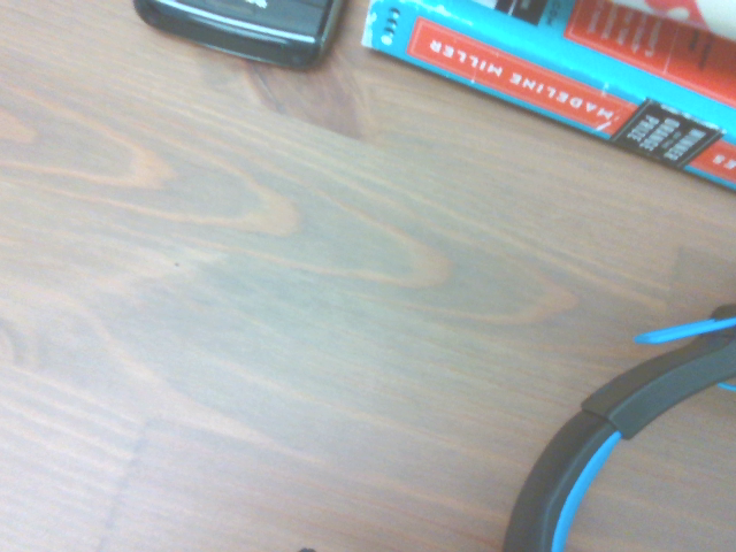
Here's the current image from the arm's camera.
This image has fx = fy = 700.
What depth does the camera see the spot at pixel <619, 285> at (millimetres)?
Roughly 204 millimetres from the viewpoint.
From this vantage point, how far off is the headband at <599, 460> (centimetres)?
Close to 16.8 centimetres.
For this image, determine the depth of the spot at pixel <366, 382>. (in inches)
About 7.6 inches from the camera.
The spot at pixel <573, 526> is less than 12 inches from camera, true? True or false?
True
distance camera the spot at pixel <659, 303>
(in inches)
Somewhere near 8.0 inches.
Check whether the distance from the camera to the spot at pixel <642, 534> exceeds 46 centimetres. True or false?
False
